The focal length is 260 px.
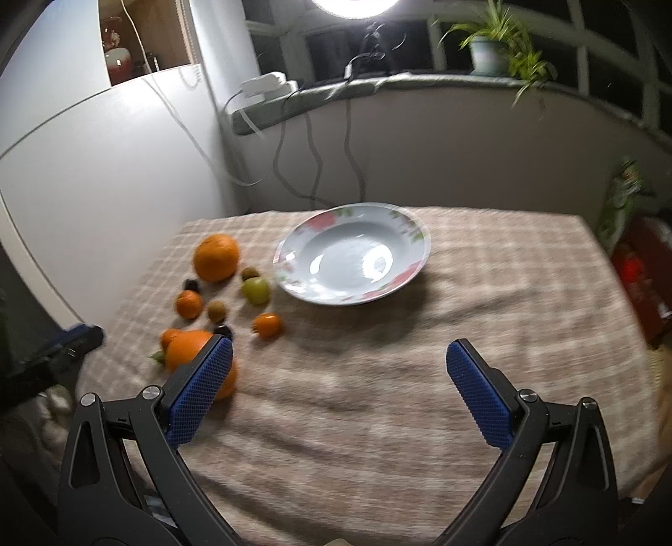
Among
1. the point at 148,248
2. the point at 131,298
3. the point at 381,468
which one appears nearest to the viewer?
the point at 381,468

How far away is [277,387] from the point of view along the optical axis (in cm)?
20.8

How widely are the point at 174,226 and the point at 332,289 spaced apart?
47.6 cm

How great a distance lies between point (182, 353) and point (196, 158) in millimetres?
576

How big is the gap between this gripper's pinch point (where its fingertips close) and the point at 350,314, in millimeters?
132

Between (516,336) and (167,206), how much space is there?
0.680 m

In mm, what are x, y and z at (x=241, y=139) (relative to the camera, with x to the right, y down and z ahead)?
(-282, -369, 657)

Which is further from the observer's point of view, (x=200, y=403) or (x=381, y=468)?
(x=381, y=468)

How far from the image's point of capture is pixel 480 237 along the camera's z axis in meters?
0.307

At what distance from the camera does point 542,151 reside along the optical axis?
0.459 meters

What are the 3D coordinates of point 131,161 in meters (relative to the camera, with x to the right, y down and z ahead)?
(-0.439, -0.222, 0.387)

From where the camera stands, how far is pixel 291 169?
67.4cm

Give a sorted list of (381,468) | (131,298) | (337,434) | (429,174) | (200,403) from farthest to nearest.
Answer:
1. (429,174)
2. (131,298)
3. (337,434)
4. (381,468)
5. (200,403)

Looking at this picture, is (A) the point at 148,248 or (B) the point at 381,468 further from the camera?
(A) the point at 148,248

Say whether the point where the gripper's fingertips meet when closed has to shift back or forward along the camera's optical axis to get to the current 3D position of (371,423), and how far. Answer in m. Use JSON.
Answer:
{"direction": "forward", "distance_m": 0.041}

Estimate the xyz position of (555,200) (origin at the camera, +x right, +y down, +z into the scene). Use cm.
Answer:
(62.4, -18.4, 52.7)

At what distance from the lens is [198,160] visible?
582 mm

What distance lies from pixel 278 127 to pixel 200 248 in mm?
437

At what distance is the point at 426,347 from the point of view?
214 mm

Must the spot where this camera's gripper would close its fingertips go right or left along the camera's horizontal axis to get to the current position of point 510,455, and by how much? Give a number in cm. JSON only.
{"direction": "right", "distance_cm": 4.1}

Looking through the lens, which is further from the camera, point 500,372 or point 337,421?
point 337,421

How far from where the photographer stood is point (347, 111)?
1.772ft

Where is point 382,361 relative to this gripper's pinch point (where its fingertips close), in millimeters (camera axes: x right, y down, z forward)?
(37, 46, 81)

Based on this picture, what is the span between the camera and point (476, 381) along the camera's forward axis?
78 millimetres

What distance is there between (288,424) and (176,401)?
14.6cm

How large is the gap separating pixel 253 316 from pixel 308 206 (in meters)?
0.521

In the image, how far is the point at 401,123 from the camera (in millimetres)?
537
